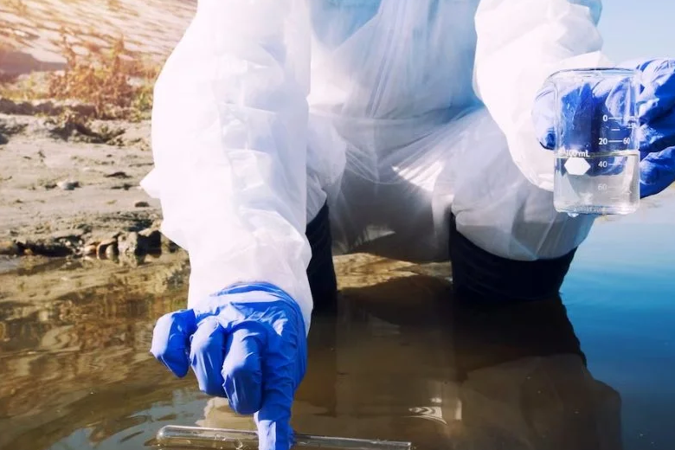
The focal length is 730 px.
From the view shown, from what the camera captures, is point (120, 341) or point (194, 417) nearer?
point (194, 417)

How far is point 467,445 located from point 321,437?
23 centimetres

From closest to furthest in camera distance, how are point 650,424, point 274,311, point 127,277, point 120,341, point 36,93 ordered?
point 274,311, point 650,424, point 120,341, point 127,277, point 36,93

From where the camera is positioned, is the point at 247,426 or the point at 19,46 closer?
the point at 247,426

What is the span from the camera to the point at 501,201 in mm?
1731

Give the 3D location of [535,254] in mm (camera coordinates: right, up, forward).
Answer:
(492, -75, 1816)

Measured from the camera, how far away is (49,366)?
5.05ft

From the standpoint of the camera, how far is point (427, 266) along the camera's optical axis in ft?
8.80

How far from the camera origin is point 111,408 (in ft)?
4.23

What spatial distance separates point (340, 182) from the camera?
195 centimetres

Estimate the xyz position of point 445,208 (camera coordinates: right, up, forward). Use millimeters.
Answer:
(286, 44, 1946)

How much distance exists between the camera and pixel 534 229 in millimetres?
1738

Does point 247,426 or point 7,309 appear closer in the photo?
point 247,426

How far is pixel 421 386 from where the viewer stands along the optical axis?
1.39 meters

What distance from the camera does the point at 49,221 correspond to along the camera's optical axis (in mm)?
3443

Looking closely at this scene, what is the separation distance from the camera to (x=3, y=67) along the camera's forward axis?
6.35 meters

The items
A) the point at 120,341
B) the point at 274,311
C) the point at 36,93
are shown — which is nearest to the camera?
the point at 274,311

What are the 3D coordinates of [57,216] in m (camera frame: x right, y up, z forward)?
(-1.35, 0.04, 3.55)

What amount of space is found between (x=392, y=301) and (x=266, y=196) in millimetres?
1053

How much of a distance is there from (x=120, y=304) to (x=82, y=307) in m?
0.11

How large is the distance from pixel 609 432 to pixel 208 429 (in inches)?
24.4

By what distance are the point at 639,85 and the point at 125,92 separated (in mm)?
6367

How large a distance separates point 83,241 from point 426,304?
1776 millimetres
